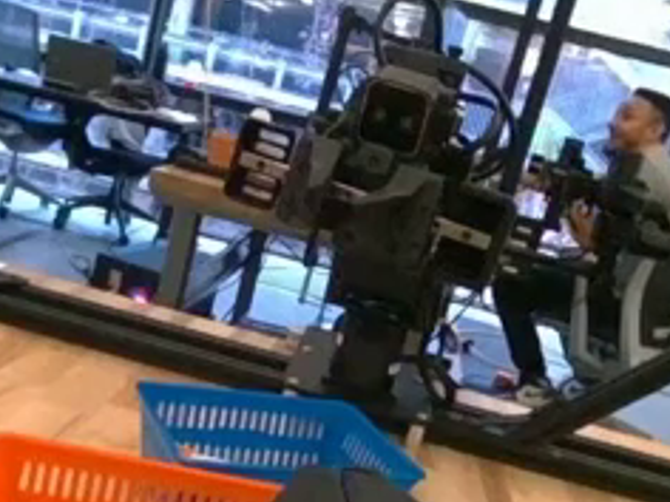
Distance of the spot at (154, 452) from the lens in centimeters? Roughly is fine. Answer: approx. 51 cm
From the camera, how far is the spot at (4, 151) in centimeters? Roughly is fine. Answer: approx. 418 cm
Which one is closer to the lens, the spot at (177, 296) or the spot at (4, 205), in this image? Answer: the spot at (177, 296)
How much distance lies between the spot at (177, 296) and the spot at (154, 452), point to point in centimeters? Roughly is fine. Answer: approx. 168 cm
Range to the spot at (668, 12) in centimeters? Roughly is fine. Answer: approx. 394 cm
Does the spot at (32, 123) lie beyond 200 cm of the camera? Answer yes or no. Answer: yes
